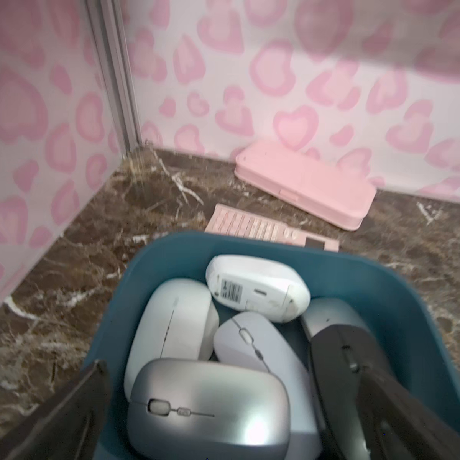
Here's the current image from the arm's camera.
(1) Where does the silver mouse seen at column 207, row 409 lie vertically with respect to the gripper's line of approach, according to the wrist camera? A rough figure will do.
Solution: Down: 0.09 m
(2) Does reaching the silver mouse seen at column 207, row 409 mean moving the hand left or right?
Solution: Left
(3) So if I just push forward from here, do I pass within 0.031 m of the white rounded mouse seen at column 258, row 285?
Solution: Nope
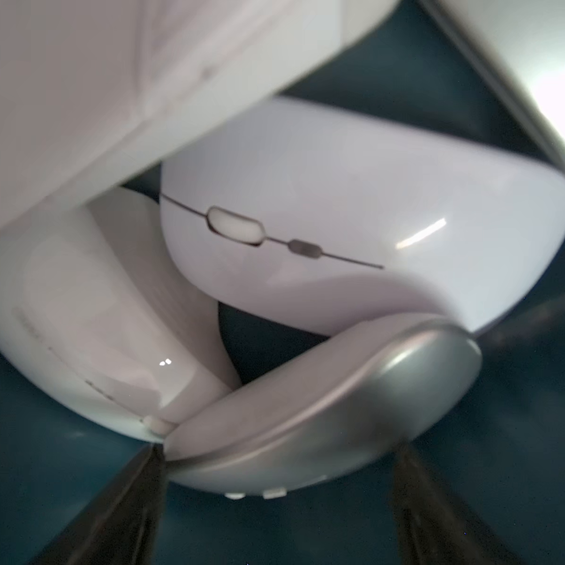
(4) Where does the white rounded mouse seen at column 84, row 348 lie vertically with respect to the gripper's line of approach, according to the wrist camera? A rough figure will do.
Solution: Up: 0.03 m
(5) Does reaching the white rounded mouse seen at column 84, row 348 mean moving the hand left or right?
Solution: Left
